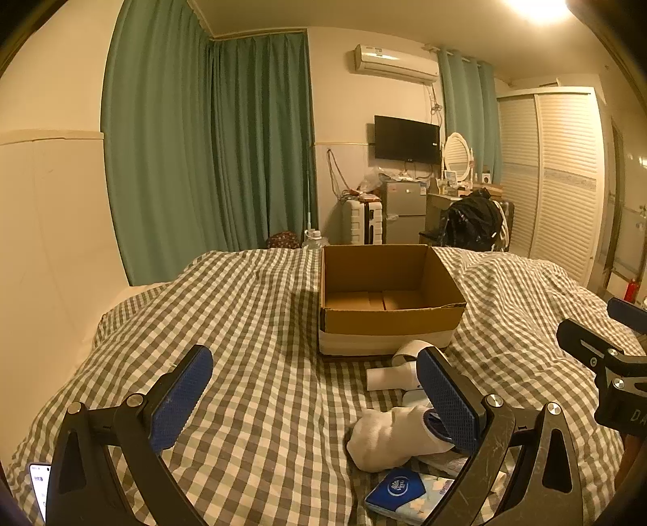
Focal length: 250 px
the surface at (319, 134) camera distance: 2.0 meters
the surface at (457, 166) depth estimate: 2.1 meters
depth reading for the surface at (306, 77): 1.8 meters
